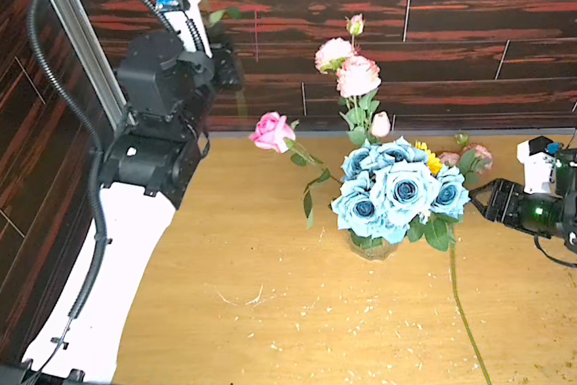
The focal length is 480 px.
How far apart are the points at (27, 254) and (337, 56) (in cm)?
66.0
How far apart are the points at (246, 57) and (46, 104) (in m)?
0.40
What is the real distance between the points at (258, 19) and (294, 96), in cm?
21.8
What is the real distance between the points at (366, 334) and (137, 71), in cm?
64.5
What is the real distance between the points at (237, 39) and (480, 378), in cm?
81.8
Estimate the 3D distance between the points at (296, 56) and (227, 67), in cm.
48.3
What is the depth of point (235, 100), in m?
0.79
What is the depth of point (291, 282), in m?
0.98
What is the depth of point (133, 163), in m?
0.49
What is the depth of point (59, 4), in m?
0.95
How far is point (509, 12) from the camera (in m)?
0.97
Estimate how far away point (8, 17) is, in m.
0.81
